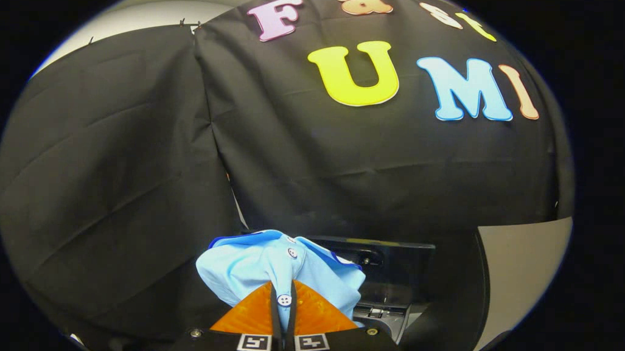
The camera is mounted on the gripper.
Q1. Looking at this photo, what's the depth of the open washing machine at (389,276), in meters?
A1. I'd estimate 0.270 m.

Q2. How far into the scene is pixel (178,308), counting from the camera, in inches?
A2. Pixel (178,308) sits about 19.3 in away.

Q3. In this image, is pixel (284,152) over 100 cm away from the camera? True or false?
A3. false

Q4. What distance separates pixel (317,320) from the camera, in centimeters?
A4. It's 7.5 cm away.

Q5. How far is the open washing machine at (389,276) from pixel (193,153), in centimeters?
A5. Somewhere around 76.4 cm.

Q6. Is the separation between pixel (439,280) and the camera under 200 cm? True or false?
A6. true

